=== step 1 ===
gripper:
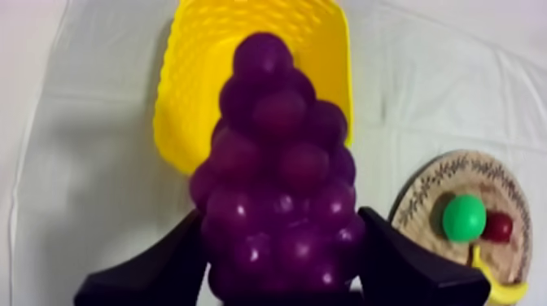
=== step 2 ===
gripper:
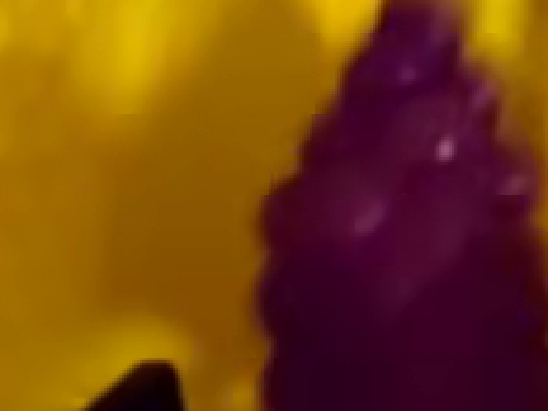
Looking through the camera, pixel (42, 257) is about 25.7 centimeters away.
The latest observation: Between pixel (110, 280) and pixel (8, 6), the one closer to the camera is pixel (8, 6).
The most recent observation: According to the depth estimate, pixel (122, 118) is 29.9 centimeters from the camera.
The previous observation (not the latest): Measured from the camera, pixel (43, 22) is 36.3 centimeters away.
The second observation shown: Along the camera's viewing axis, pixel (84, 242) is 28.4 centimeters out.
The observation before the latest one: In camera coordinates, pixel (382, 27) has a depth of 46.1 centimeters.
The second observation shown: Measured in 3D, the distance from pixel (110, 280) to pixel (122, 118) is 4.9 centimeters.
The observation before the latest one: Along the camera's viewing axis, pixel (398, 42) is 45.8 centimeters out.
